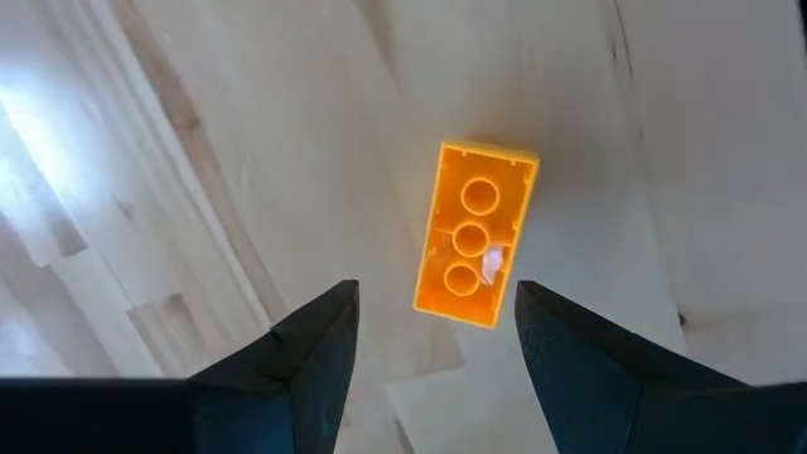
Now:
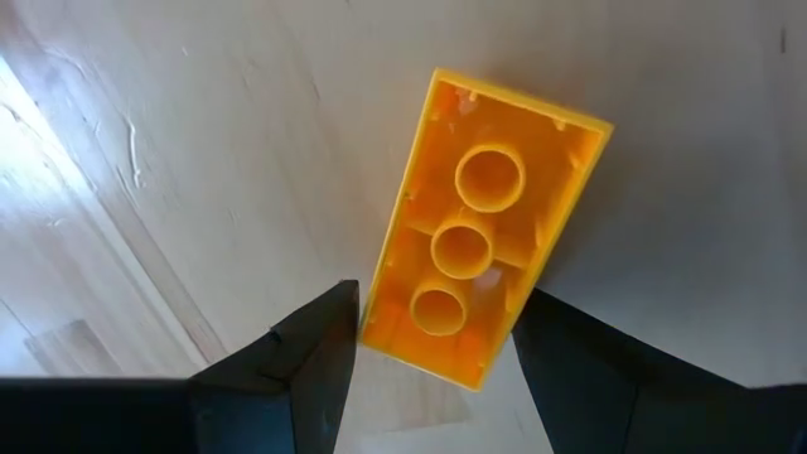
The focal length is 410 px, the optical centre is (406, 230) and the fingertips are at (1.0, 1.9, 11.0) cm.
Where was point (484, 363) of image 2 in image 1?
[495, 308]
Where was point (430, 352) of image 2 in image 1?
[459, 306]
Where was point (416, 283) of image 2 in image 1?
[447, 263]
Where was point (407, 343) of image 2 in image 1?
[444, 302]
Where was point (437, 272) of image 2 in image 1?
[458, 254]
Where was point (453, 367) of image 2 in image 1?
[474, 314]
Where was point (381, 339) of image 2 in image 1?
[427, 302]
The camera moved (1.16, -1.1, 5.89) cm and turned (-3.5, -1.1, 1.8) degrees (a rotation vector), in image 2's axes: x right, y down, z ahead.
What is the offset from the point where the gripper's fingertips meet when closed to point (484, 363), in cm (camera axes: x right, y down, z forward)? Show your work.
Same point in image 1: (495, 308)
Lens distortion: small
Without the rotation = (495, 308) rotated by (3.5, 1.1, -1.8) degrees = (504, 280)
Disparity in y = 280 - 363 = -83 px
Pixels from centre = 280 - 230 = 50 px
Depth = (focal length * move down - pixels from centre * move ahead) / disparity = (410 * (-1.1) - 50 * 5.89) / (-83) = (-451 - 294.5) / (-83) = -745.5 / (-83) = 9.0 cm
Right of the camera = (x - centre x) * depth / focal length = (484 - 406) * 9.0 / 410 = 1.7 cm
Down from the camera = (y - centre y) * depth / focal length = (363 - 230) * 9.0 / 410 = 2.9 cm
From the fingertips = (right, down, depth) - fingertips = (1.7, 2.9, 9.0) - (1.0, 1.9, 11.0) = (0.7, 1.0, -2.0) cm
Is that point where the fingertips would close? yes
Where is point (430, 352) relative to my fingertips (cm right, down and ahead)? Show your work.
Same point in image 1: (459, 306)
Lens distortion: small
Without the rotation = (459, 306) rotated by (3.5, 1.1, -1.8) degrees = (468, 279)
Disparity in y = 279 - 352 = -73 px
Pixels from centre = 279 - 230 = 49 px
Depth = (focal length * move down - pixels from centre * move ahead) / disparity = (410 * (-1.1) - 49 * 5.89) / (-73) = (-451 - 288.61) / (-73) = -739.61 / (-73) = 10.1 cm
Right of the camera = (x - centre x) * depth / focal length = (430 - 406) * 10.1 / 410 = 0.6 cm
Down from the camera = (y - centre y) * depth / focal length = (352 - 230) * 10.1 / 410 = 3.0 cm
From the fingertips = (right, down, depth) - fingertips = (0.6, 3.0, 10.1) - (1.0, 1.9, 11.0) = (-0.4, 1.1, -0.9) cm
Is that point where the fingertips would close? yes
